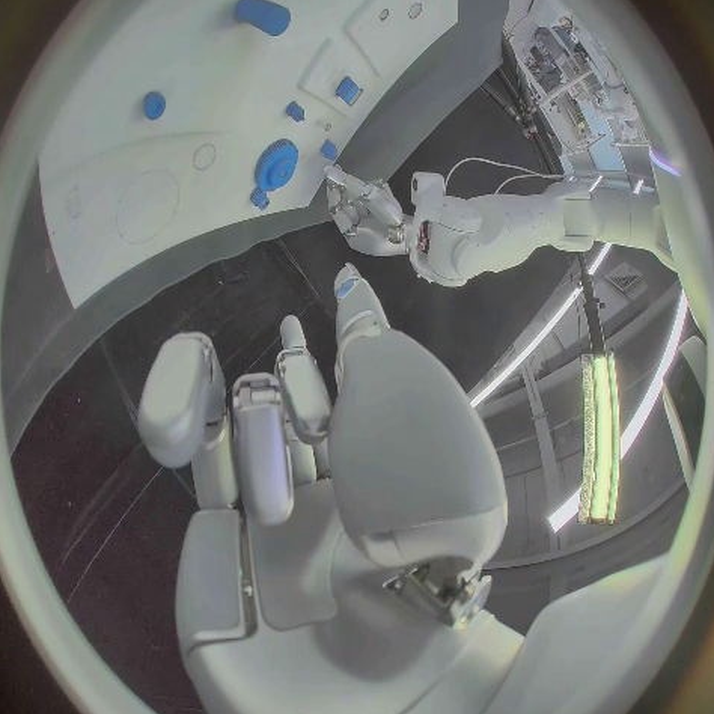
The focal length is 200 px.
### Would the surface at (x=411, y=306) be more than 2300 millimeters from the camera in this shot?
No

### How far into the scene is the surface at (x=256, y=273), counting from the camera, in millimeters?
About 839 millimeters

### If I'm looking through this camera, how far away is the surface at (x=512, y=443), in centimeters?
About 211.8 centimeters

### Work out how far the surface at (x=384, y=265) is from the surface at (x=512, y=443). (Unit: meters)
About 2.553 meters

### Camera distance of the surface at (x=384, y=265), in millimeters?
About 995 millimeters

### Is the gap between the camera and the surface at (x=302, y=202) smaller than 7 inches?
No

